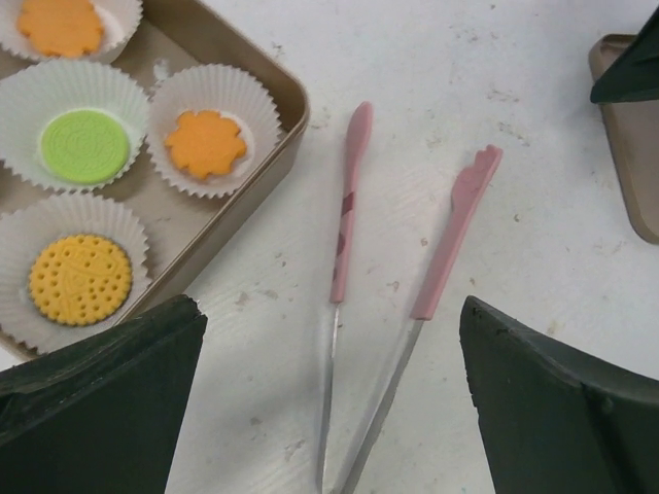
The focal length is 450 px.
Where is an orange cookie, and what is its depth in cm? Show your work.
Position in the image: (206, 144)
Opposite edges: (177, 128), (233, 160)
Apparent span = √((233 − 177)² + (160 − 128)²) = 64 px
Physical span ≈ 3.7 cm
Depth = focal length × physical span ÷ apparent span = 450 × 3.7 ÷ 64 = 26.0 cm
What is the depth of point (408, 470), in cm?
26.0
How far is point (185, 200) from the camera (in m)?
0.26
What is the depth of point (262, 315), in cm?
26.0
